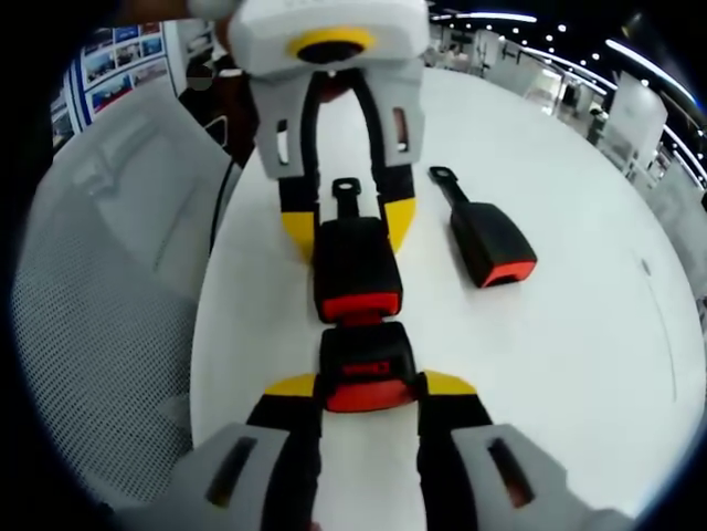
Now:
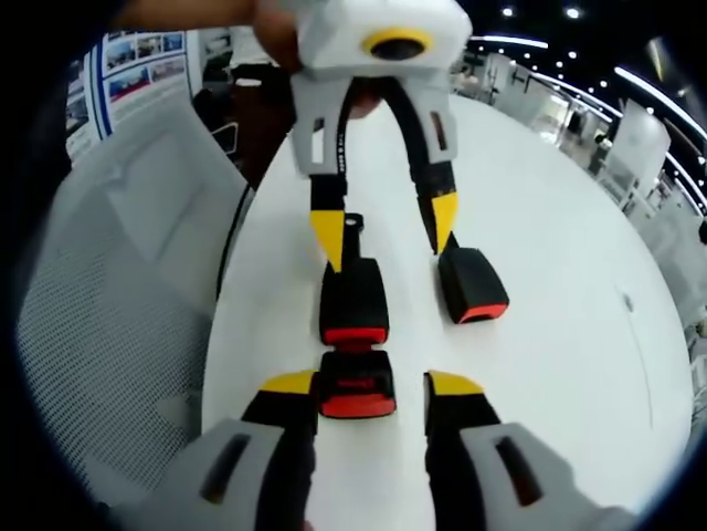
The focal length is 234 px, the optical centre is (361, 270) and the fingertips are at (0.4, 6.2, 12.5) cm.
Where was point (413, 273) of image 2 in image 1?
[424, 232]
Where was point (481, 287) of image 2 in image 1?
[504, 243]
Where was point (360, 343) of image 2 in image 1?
[369, 314]
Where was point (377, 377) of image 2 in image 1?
[391, 358]
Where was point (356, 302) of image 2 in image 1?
[359, 270]
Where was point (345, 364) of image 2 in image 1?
[350, 347]
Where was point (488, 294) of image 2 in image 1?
[514, 251]
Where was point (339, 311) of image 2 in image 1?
[339, 281]
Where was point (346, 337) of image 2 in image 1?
[351, 308]
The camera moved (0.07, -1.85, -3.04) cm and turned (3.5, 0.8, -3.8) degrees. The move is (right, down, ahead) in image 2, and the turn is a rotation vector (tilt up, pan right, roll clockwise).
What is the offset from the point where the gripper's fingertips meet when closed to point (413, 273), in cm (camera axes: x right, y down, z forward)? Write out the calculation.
Same point in image 1: (424, 232)
Lens distortion: too large to triangulate
Depth ≈ 22.1 cm
Right of the camera ≈ 5.1 cm
Down from the camera ≈ 0.3 cm
Offset = (right, down, depth) - fingertips = (5.1, 0.3, 22.1) - (0.4, 6.2, 12.5) = (4.7, -5.9, 9.6) cm
Between the fingers? no
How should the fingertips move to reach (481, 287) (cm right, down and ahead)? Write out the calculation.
Same point in image 1: (504, 243)
Lens distortion: too large to triangulate
Depth ≈ 17.8 cm
Right of the camera ≈ 10.1 cm
Down from the camera ≈ 1.4 cm
Offset = (right, down, depth) - fingertips = (10.1, 1.4, 17.8) - (0.4, 6.2, 12.5) = (9.7, -4.8, 5.3) cm
Between the fingers? no
